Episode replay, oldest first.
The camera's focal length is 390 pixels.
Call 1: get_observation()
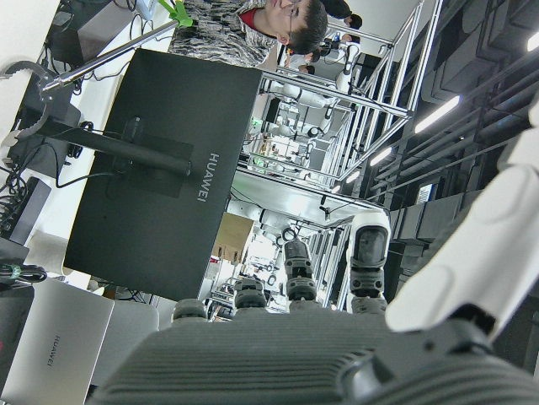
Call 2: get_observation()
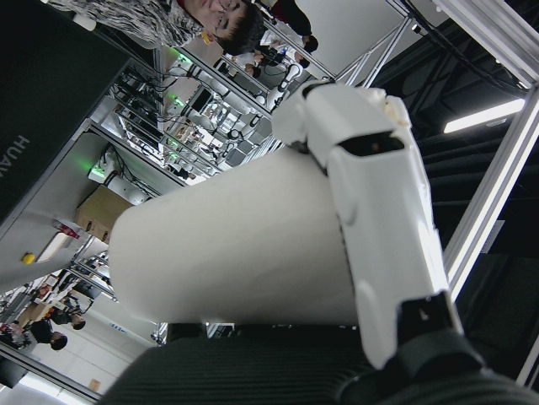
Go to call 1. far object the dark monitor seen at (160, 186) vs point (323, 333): dark monitor seen at (160, 186)
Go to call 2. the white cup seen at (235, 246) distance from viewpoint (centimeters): 11.0
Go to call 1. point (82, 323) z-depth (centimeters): 92.4
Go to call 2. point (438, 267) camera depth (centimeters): 8.3
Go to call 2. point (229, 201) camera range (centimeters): 11.6
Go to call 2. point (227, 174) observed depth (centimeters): 12.5
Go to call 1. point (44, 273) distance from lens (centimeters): 82.3
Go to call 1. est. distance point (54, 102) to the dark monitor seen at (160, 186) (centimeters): 26.1
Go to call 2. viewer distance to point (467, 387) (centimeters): 6.6
